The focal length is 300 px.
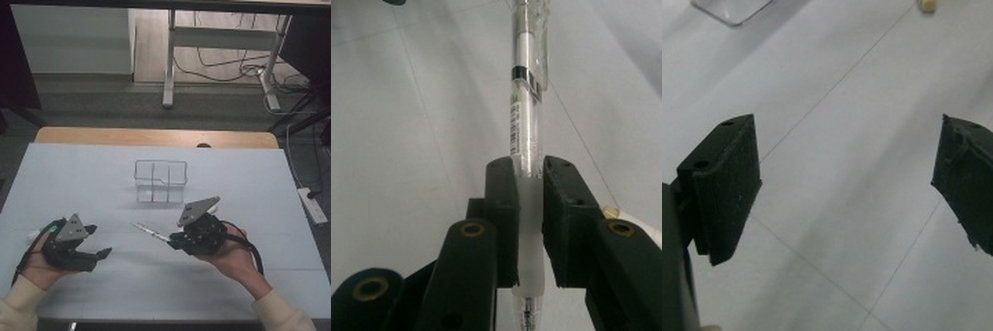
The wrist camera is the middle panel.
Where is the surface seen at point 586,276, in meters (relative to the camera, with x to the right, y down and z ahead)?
(0.022, 0.028, 0.074)

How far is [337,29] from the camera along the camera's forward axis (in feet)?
0.80

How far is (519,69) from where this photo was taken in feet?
0.31

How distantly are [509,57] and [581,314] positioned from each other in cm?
18.1

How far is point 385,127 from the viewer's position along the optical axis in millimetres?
207

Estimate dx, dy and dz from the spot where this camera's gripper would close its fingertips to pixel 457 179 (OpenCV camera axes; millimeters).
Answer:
(-36, 3, 79)

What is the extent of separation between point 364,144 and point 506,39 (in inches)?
5.24

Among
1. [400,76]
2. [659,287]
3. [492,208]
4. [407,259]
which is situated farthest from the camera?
[400,76]

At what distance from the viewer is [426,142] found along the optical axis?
0.20 m

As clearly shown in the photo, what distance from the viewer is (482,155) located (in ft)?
0.65

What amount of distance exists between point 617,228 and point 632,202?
125 millimetres

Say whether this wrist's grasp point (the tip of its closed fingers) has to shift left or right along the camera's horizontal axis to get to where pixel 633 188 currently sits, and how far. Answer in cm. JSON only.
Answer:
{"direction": "right", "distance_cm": 7.5}

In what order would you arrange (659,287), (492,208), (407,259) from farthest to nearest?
(407,259)
(492,208)
(659,287)

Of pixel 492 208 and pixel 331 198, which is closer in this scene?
pixel 492 208

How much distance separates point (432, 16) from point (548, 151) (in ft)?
0.50

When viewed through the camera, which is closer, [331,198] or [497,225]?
[497,225]

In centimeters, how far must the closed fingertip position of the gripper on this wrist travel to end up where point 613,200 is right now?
9.5

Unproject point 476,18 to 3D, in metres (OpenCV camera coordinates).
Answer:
(-0.016, -0.121, 0.245)

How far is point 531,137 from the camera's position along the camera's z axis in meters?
0.09

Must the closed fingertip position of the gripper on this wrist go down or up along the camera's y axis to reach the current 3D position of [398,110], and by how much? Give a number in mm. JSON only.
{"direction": "up", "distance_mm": 45}

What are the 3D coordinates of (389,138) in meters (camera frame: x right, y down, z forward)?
(-0.072, -0.018, 0.204)

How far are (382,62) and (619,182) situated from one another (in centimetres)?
19.2

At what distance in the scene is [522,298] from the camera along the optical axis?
8.5 cm

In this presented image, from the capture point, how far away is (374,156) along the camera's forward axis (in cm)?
19.9

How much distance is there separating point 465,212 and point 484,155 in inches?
1.58

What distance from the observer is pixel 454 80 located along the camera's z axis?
22.1cm

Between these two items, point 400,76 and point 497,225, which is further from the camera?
point 400,76
